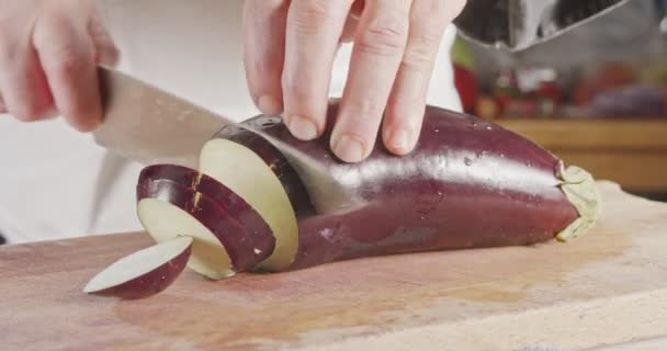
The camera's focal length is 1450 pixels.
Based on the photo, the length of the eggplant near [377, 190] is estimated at 212 millimeters.
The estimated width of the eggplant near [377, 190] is 74 millimeters.
